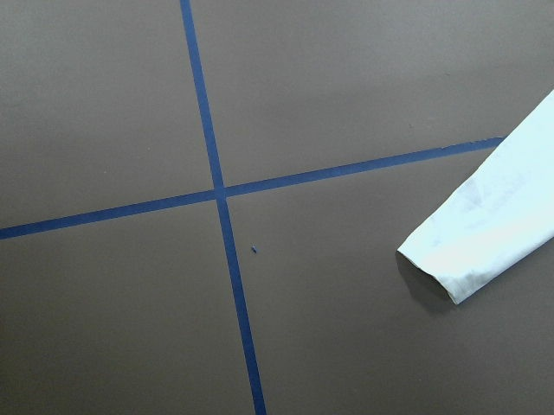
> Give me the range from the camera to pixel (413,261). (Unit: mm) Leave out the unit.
388
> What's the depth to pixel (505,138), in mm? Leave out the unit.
418
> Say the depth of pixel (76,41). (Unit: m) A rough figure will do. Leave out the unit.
0.40
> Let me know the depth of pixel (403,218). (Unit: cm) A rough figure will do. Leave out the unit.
40
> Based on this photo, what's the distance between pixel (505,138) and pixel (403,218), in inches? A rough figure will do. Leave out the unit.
5
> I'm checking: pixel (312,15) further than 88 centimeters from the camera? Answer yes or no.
no
